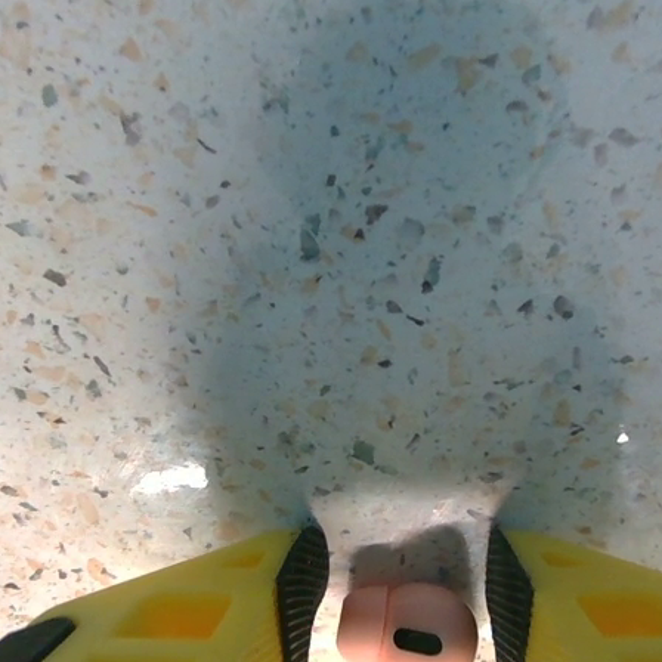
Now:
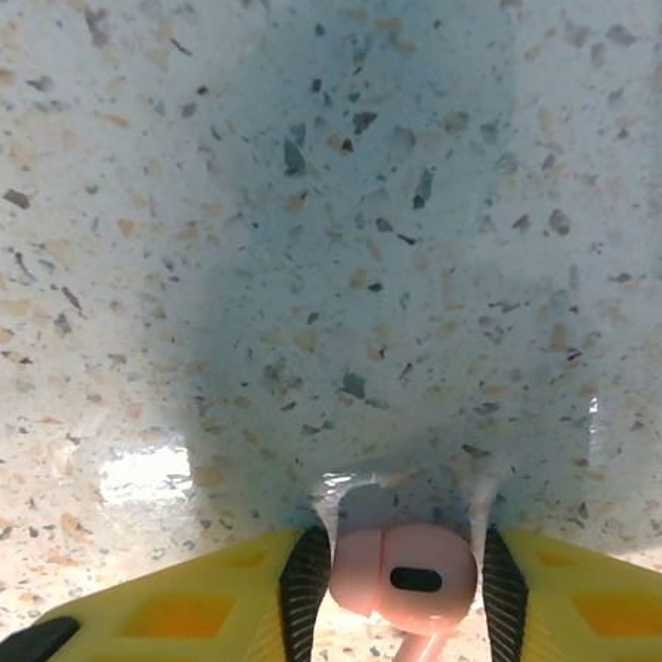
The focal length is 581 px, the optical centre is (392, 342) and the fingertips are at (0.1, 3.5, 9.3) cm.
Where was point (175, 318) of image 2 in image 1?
[196, 386]
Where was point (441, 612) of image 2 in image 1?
out of view
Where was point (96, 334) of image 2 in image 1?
[124, 399]
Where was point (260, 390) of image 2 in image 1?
[275, 454]
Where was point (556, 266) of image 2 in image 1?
[559, 348]
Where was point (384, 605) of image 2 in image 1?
out of view
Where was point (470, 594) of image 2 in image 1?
[471, 654]
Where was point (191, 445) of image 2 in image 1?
[209, 501]
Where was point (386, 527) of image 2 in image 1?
[392, 585]
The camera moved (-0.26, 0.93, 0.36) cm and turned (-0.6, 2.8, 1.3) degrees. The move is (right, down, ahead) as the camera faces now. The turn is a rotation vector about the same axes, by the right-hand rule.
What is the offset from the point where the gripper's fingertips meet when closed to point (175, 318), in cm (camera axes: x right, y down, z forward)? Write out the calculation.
In image 1: (196, 386)
Lens distortion: small
Without the rotation = (196, 386) rotated by (0.6, -2.8, -1.3) degrees = (165, 385)
Parallax in y = 385 - 318 = 67 px
Pixels from centre = 385 - 342 = 43 px
Depth = (focal length * move down - pixels from centre * move ahead) / parallax = (581 * 0.93 - 43 * 0.36) / 67 = (540.33 - 15.48) / 67 = 524.85 / 67 = 7.8 cm
Right of the camera = (x - centre x) * depth / focal length = (175 - 392) * 7.8 / 581 = -2.9 cm
Down from the camera = (y - centre y) * depth / focal length = (318 - 342) * 7.8 / 581 = -0.3 cm
Offset = (right, down, depth) - fingertips = (-2.9, -0.3, 7.8) - (0.1, 3.5, 9.3) = (-3.0, -3.8, -1.5) cm
Between the fingers? no
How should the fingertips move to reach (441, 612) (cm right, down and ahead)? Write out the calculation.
In image 1: out of view, so can't triangulate
Depth by eye ≈ 8.5 cm
Right of the camera = (x - centre x) * depth / focal length = (441 - 392) * 8.5 / 581 = 0.7 cm
Down from the camera = (y - centre y) * depth / focal length = (612 - 342) * 8.5 / 581 = 4.0 cm
Offset = (right, down, depth) - fingertips = (0.7, 4.0, 8.5) - (0.1, 3.5, 9.3) = (0.6, 0.5, -0.8) cm
Between the fingers? yes
